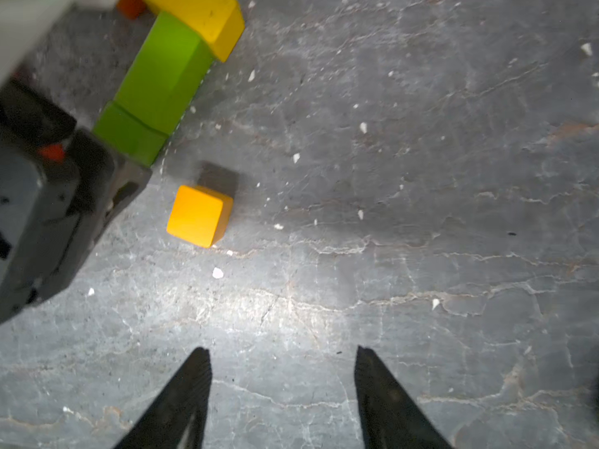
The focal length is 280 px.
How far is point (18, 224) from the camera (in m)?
0.08
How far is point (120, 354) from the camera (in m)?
0.21
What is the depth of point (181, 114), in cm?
19.5
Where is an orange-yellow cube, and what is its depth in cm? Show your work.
Position in the image: (203, 207)
Endpoints: (190, 242), (208, 189)
Span in the image = sqrt((208 - 190)^2 + (242 - 189)^2) = 56 px
Real span ≈ 3.3 cm
Distance = focal length * real span / span in the image = 280 * 3.3 / 56 = 16.5 cm
